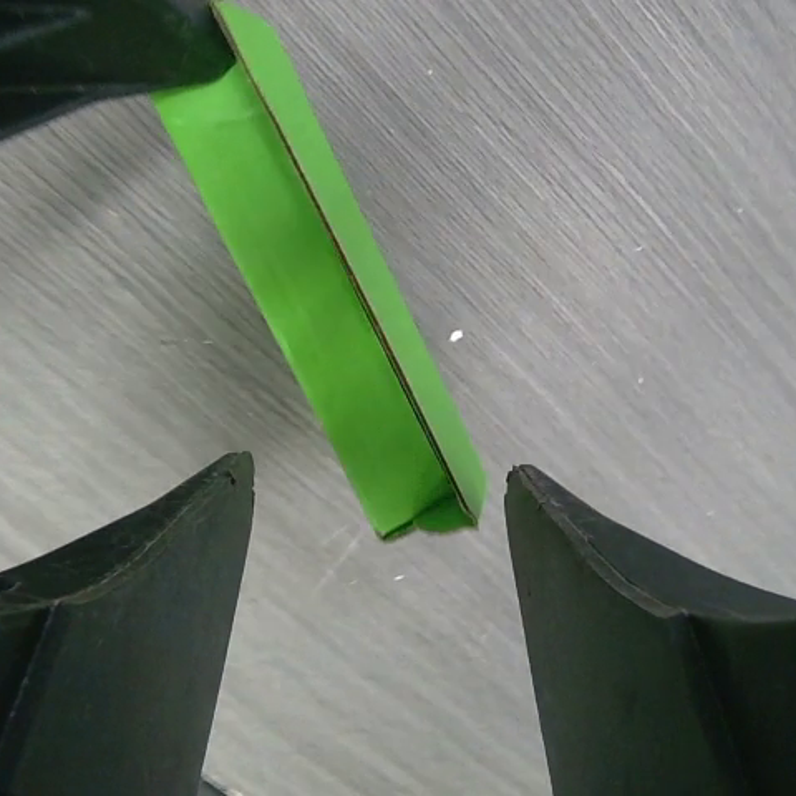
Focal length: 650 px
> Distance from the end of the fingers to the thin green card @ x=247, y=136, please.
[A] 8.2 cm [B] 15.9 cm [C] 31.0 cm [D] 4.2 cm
A
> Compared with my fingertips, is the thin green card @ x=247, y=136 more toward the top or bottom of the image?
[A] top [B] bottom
A
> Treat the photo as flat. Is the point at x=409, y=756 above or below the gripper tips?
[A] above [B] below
B
